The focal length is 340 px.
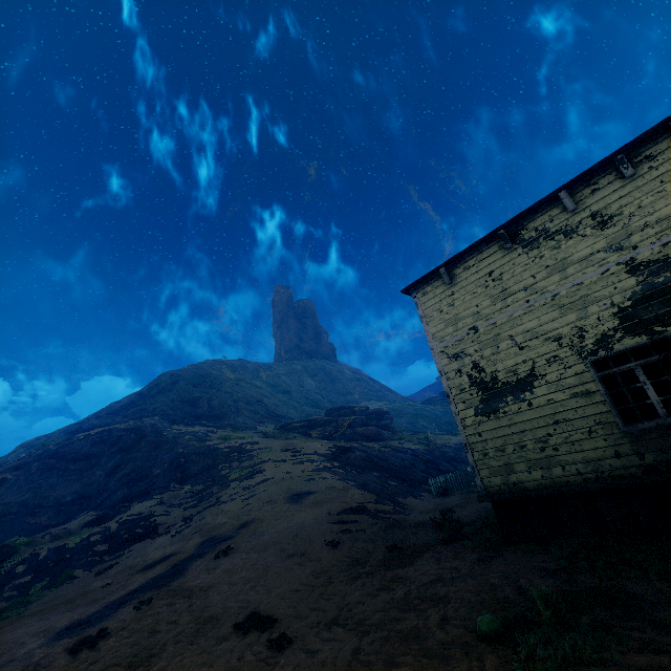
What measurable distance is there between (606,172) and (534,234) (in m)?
1.74

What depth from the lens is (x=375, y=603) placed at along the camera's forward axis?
6148mm

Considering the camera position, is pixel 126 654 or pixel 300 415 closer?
pixel 126 654

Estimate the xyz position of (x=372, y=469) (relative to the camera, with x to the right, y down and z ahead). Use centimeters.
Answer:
(237, 850, 2134)

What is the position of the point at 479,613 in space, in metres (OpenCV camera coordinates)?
(2.11, 4.08, 4.91)

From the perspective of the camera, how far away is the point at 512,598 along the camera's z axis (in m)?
5.16

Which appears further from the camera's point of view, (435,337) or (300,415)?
(300,415)

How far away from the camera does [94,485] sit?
2455 centimetres

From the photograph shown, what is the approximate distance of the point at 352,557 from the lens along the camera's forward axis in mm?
9344

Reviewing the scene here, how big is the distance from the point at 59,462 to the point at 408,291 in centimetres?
3034

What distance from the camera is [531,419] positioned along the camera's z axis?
782 centimetres

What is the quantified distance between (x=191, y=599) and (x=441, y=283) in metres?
10.5

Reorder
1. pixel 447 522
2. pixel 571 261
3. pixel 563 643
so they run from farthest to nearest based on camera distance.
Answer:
pixel 447 522 → pixel 571 261 → pixel 563 643

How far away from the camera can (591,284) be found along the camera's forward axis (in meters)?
7.27

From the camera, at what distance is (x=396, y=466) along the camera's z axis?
2361cm

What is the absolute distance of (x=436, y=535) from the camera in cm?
1029

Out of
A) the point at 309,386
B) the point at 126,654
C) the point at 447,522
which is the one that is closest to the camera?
the point at 126,654

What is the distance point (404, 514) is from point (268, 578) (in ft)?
21.6

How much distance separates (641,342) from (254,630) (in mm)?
9004

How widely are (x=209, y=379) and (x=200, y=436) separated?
19.2 metres

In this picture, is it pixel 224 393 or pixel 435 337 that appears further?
pixel 224 393

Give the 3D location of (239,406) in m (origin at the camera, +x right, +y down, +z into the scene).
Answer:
(-11.96, 8.83, 41.84)

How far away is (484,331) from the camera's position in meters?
8.84
